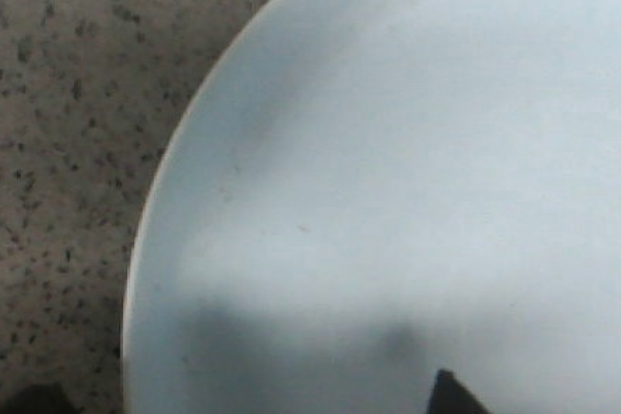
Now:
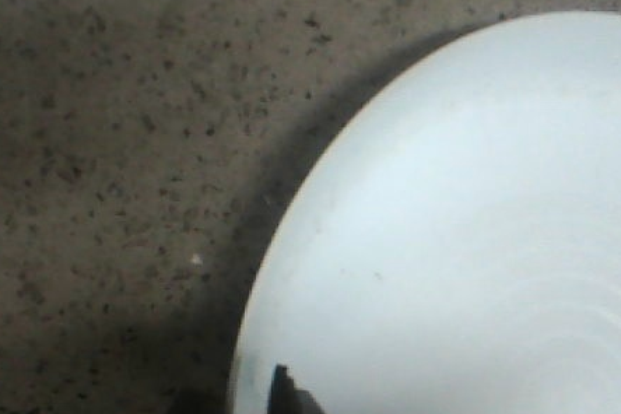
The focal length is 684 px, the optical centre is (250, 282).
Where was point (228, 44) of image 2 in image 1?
out of view
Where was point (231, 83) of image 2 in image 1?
out of view
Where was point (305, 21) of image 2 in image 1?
out of view
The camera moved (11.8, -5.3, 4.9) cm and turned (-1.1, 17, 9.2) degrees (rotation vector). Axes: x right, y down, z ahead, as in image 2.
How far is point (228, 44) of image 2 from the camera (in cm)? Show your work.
In image 1: out of view, so can't triangulate
Estimated depth ≈ 14.5 cm
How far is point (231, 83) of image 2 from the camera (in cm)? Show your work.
In image 1: out of view, so can't triangulate
Estimated depth ≈ 14.5 cm
